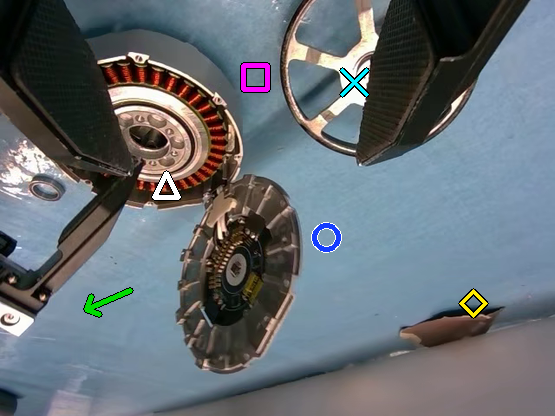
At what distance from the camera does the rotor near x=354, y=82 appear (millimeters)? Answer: The camera is 149 mm from the rotor near x=354, y=82.
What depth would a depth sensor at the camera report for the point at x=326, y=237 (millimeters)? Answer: About 279 mm.
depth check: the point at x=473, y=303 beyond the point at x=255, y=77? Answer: Yes
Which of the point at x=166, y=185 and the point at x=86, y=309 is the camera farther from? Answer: The more distant is the point at x=86, y=309.
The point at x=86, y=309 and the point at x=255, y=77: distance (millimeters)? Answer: Close to 329 mm.
